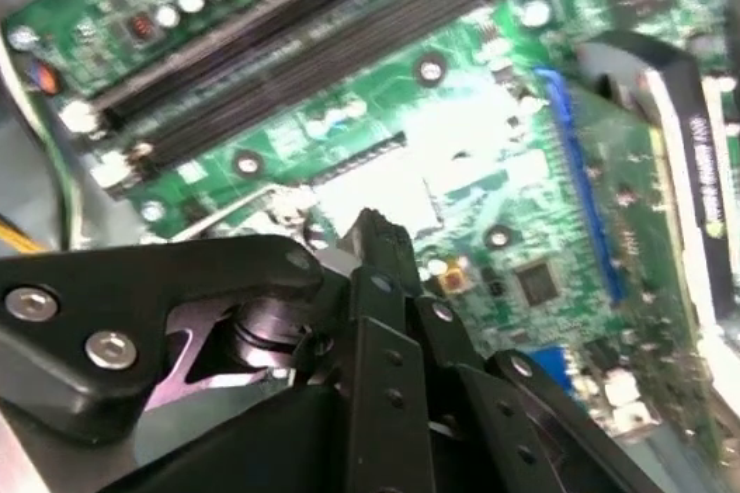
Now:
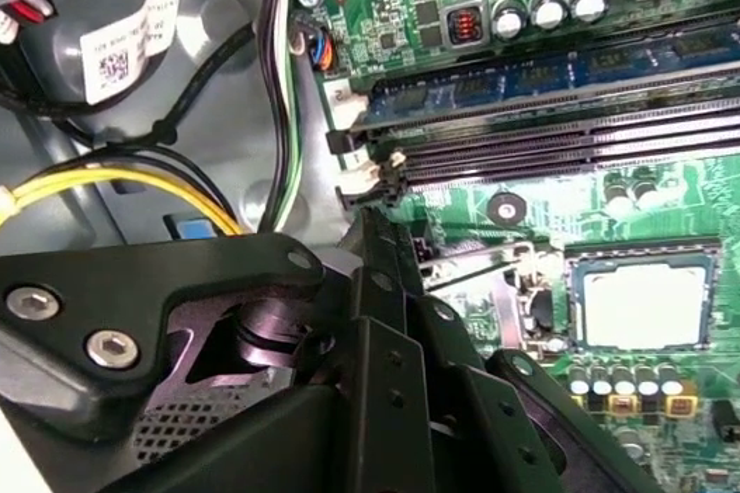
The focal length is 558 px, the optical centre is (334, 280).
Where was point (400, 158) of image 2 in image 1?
[147, 147]
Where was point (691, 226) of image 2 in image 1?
[382, 131]
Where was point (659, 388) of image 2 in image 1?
[429, 271]
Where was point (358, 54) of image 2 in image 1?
[81, 76]
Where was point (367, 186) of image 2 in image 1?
[121, 174]
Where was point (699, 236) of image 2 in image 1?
[390, 135]
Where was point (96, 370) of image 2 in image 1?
on the gripper
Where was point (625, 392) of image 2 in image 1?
hidden
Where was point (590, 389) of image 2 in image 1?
hidden
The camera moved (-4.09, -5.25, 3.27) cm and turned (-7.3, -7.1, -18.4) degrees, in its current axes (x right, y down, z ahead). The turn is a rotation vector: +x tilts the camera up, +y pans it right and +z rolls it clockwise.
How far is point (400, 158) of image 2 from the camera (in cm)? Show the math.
Match in image 1: (147, 147)
Lens distortion: small
With the camera's turn undone = (147, 147) rotated by (7.3, 7.1, 18.4) degrees = (277, 32)
Shift in y = 32 − 158 = -126 px
Pixels from centre = 32 − 280 = -248 px
Depth = (focal length × move down − pixels from centre × move ahead) ÷ shift = (558 × (-5.25) − (-248) × 3.27) ÷ (-126) = (-2929.5 − (-810.96)) ÷ (-126) = -2118.54 ÷ (-126) = 16.8 cm
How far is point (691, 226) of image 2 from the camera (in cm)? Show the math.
Match in image 1: (382, 131)
Lens distortion: small
With the camera's turn undone = (382, 131) rotated by (7.3, 7.1, 18.4) degrees = (515, 84)
Shift in x = 515 − 691 = -176 px
Pixels from centre = 515 − 334 = 181 px
Depth = (focal length × move right − pixels from centre × move ahead) ÷ shift = (558 × (-4.09) − 181 × 3.27) ÷ (-176) = (-2282.22 − 591.87) ÷ (-176) = -2874.09 ÷ (-176) = 16.3 cm
